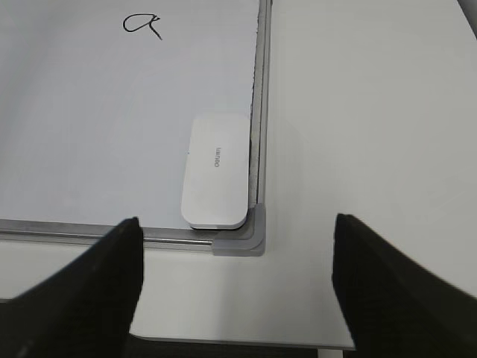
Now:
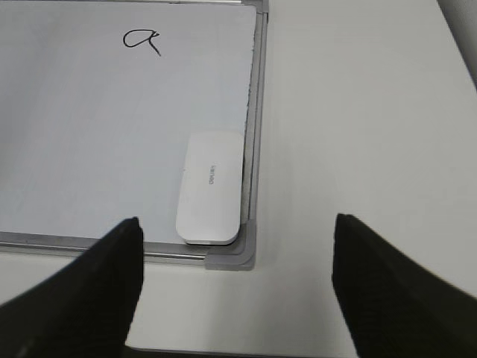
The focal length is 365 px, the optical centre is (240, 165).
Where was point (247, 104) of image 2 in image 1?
[253, 87]
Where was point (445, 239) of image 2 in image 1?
[463, 220]
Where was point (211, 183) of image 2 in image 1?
[216, 165]
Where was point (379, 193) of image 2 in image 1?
[392, 175]
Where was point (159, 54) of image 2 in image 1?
[161, 38]
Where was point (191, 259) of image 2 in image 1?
[197, 244]
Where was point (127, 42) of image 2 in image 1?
[127, 27]
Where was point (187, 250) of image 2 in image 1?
[193, 236]
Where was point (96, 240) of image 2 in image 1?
[98, 227]
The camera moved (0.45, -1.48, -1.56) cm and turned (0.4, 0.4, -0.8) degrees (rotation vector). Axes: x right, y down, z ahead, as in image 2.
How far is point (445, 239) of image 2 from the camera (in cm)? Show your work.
Same point in image 1: (463, 220)
Lens distortion: small
Without the rotation = (463, 220) rotated by (-0.4, -0.4, 0.8) degrees = (459, 225)
Disparity in x = 459 - 445 = 14 px
Pixels from centre = 459 - 240 = 219 px
Depth = (focal length × move right - pixels from centre × move ahead) / disparity = (365 × 0.45 - 219 × (-1.56)) / 14 = (164.25 - (-341.64)) / 14 = 505.89 / 14 = 36.1 cm
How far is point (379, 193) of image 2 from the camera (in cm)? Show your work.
Same point in image 1: (392, 175)
Lens distortion: small
Without the rotation = (392, 175) rotated by (-0.4, -0.4, 0.8) degrees = (389, 180)
Disparity in y = 180 - 193 = -13 px
Pixels from centre = 180 - 165 = 15 px
Depth = (focal length × move down - pixels from centre × move ahead) / disparity = (365 × (-1.48) - 15 × (-1.56)) / (-13) = (-540.2 - (-23.4)) / (-13) = -516.8 / (-13) = 39.8 cm
